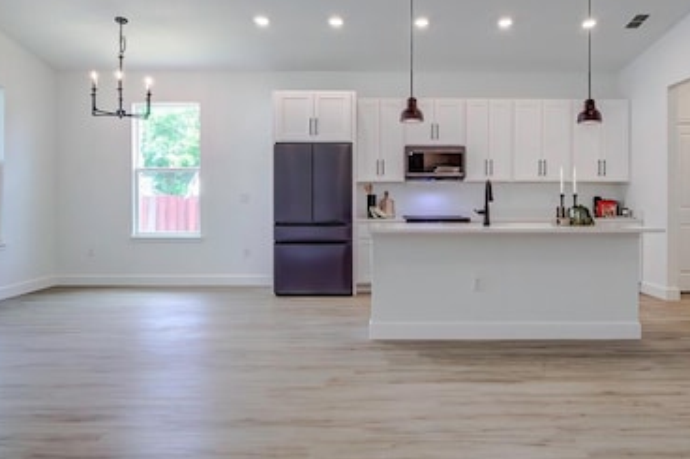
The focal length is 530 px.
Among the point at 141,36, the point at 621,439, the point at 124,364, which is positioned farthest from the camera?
the point at 141,36

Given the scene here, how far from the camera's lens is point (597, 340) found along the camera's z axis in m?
4.21

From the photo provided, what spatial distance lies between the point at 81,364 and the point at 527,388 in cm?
300

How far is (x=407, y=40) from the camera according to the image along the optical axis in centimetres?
587

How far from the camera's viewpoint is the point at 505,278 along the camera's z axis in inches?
168

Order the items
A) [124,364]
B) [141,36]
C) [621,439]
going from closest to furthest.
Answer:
[621,439] → [124,364] → [141,36]

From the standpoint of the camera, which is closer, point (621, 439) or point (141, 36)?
point (621, 439)

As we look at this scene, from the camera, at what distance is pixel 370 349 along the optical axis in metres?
4.12

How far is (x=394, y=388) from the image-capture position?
10.8 ft

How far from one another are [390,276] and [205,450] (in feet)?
7.08

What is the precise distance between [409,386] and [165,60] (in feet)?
17.0

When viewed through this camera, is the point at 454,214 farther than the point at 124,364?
Yes

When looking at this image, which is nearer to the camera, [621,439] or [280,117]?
[621,439]

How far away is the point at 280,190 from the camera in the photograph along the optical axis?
634cm

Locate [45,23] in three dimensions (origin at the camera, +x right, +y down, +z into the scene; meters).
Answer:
(-3.20, -2.25, 5.74)

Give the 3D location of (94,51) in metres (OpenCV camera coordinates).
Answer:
(-2.97, -2.15, 6.35)

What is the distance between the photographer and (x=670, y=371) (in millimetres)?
3450

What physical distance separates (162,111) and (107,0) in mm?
1898

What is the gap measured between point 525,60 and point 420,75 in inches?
52.2

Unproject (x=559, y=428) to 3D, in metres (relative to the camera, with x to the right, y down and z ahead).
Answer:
(1.08, 0.98, 2.67)

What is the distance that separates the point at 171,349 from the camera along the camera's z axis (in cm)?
422

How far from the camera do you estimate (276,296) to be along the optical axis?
6.30m

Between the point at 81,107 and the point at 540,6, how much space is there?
577 centimetres
